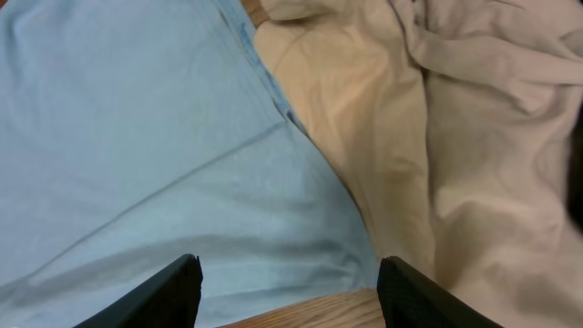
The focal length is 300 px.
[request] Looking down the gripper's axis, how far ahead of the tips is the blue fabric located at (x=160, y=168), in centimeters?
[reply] 16 centimeters.
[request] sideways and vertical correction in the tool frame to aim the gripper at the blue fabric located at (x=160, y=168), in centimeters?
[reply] 11 centimeters left, 4 centimeters down.
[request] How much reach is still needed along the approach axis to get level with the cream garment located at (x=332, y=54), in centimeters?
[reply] 15 centimeters.
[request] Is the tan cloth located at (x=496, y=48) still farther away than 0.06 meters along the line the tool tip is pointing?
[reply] Yes.
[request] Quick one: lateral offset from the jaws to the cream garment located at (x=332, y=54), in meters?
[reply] 0.03 meters right.
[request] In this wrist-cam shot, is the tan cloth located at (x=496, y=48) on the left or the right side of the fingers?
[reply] Right.
